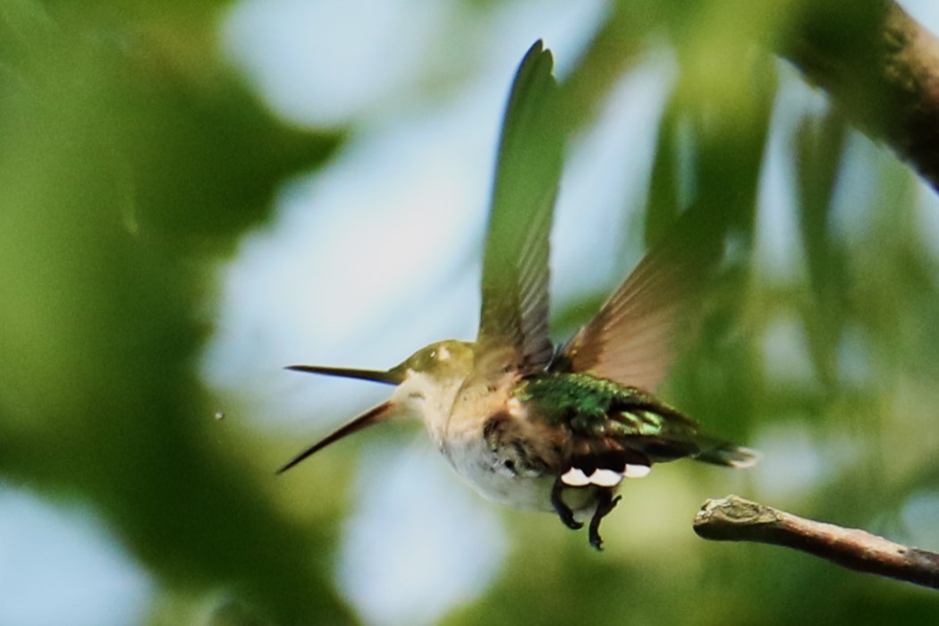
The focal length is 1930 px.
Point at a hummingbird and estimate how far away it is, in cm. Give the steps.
Pixel: (537, 383)
Edge pixels: (548, 53), (552, 511)
Apparent span = √((552 − 548)² + (511 − 53)²) = 458 px
True span ≈ 7.0 cm
Depth = focal length × true span / apparent span = 1930 × 7.0 / 458 = 29.5 cm
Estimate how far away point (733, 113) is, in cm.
26.6
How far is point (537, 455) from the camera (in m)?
0.291
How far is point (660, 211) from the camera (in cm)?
27.0
